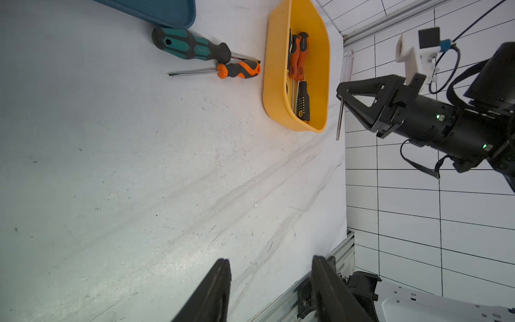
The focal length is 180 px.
(1) how much do we shift the wrist sideways to center the fingers on the orange-and-black handle at [247, 68]
No need to be exact. Tell me briefly.
Solution: Around 3 cm to the left.
(2) Could you tell me how far to the left or right the blue tray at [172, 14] is from the fingers? No need to be exact. Reply in plain English.
Solution: 12 cm to the left to line up with the blue tray.
(3) 9.2 cm forward along the gripper axis — would that still leave it short of the teal-and-grey screwdriver? Yes or no?
Solution: yes
(4) I need the approach-axis distance from the fingertips to the blue tray. No need to be exact. Tell me briefly.
Solution: Roughly 22 cm ahead of the tips.
